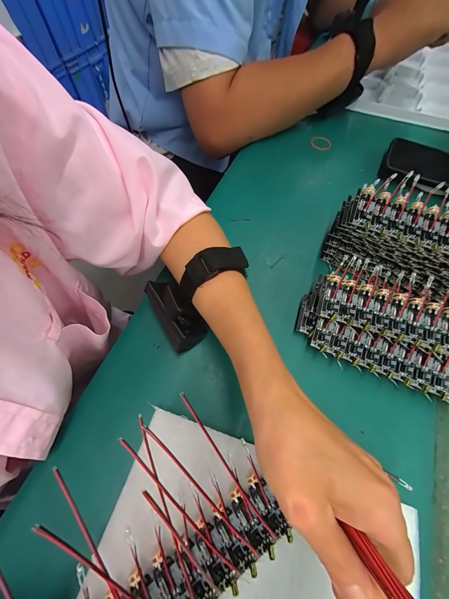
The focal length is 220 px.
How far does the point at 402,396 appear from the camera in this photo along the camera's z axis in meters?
0.203

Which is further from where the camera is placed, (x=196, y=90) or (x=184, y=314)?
(x=196, y=90)

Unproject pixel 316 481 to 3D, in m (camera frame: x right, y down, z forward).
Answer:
(0.044, 0.086, 0.105)

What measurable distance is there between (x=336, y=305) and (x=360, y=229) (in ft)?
0.259

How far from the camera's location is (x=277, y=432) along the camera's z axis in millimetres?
118

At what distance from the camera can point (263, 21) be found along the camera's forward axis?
16.33 inches

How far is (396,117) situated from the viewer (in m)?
0.392

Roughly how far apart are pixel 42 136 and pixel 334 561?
272mm

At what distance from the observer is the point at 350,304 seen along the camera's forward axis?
0.216m

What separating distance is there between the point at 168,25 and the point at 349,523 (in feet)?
1.635

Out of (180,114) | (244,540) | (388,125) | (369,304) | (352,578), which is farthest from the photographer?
(180,114)

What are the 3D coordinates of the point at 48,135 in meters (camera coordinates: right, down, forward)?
(-0.106, -0.099, 0.133)

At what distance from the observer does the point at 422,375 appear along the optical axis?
206mm

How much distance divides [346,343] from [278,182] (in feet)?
1.203

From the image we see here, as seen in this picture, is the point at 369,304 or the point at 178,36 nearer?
the point at 369,304

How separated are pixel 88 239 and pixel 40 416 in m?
0.138

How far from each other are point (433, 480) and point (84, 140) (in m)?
0.380

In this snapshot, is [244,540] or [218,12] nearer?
[244,540]

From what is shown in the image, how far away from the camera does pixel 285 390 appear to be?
0.436 ft

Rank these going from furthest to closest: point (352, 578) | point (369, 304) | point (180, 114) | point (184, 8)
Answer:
point (180, 114), point (184, 8), point (369, 304), point (352, 578)

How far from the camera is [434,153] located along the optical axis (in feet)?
1.083

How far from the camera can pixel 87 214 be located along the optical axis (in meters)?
0.167

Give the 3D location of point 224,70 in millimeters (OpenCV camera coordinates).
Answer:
(0, -294, 285)
